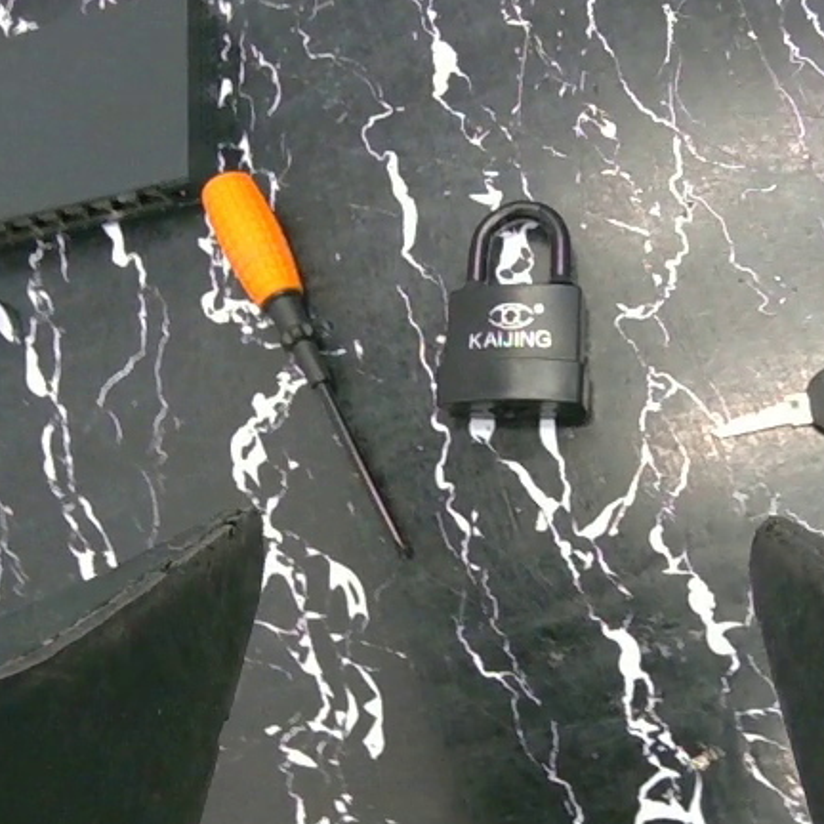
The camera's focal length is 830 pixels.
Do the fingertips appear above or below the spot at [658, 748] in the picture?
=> above
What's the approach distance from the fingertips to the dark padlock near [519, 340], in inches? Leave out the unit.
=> 6
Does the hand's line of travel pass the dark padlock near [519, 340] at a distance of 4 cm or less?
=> no
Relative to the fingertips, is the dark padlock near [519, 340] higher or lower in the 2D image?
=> higher
